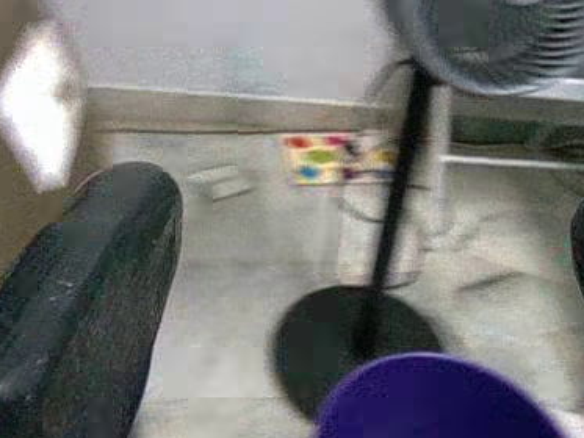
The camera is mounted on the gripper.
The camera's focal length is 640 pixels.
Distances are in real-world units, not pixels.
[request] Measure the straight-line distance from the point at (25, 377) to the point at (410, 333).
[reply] roughly 40.4 inches
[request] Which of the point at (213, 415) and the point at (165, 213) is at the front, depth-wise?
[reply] the point at (165, 213)
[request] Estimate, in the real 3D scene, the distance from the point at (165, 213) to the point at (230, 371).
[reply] roughly 36.4 inches
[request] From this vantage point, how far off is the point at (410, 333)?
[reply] roughly 41.2 inches
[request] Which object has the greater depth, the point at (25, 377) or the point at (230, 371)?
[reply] the point at (230, 371)
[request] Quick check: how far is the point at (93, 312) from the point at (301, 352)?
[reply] roughly 37.6 inches
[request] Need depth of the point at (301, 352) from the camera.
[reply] roughly 39.4 inches
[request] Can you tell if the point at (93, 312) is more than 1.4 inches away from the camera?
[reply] yep
